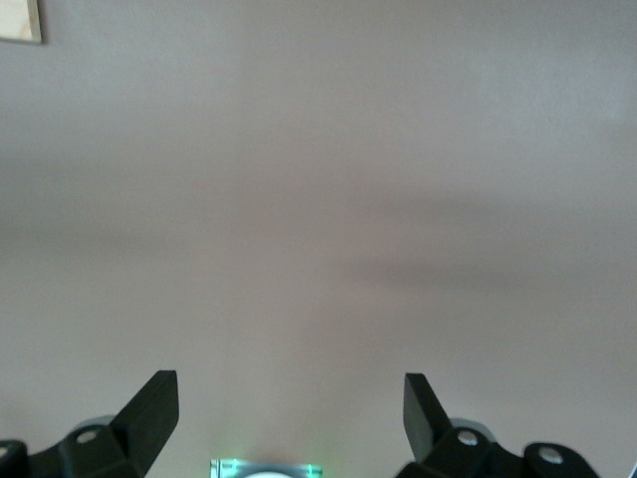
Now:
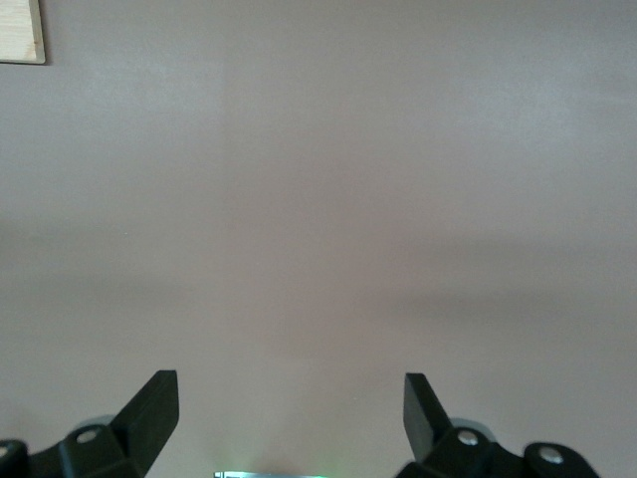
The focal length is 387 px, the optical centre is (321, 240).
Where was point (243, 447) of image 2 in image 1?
[240, 435]
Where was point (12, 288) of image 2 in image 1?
[5, 278]
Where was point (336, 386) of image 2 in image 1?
[335, 383]
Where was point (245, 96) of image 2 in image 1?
[262, 93]
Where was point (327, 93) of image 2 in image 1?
[349, 96]
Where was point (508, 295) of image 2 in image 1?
[507, 304]
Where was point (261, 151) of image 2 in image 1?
[275, 152]
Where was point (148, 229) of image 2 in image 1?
[153, 225]
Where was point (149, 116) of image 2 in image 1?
[158, 107]
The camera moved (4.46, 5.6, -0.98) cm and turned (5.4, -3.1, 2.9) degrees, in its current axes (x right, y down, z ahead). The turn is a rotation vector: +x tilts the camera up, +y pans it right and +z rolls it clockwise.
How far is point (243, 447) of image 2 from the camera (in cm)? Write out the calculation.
In image 1: (240, 435)
Lens distortion: small
Corrected for the turn = (240, 435) rotated by (-5.4, 3.1, -2.9) degrees = (269, 485)
Shift in y = 485 - 447 = 38 px
Pixels from centre = 485 - 240 = 245 px
Depth = (focal length * move down - pixels from centre * move ahead) / shift = (387 * 5.6 - 245 * (-0.98)) / 38 = (2167.2 - (-240.1)) / 38 = 2407.3 / 38 = 63.4 cm
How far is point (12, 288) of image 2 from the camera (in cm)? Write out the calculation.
In image 1: (5, 278)
Lens distortion: small
Corrected for the turn = (5, 278) rotated by (-5.4, 3.1, -2.9) degrees = (37, 328)
Shift in y = 328 - 288 = 40 px
Pixels from centre = 328 - 240 = 88 px
Depth = (focal length * move down - pixels from centre * move ahead) / shift = (387 * 5.6 - 88 * (-0.98)) / 40 = (2167.2 - (-86.24)) / 40 = 2253.44 / 40 = 56.3 cm
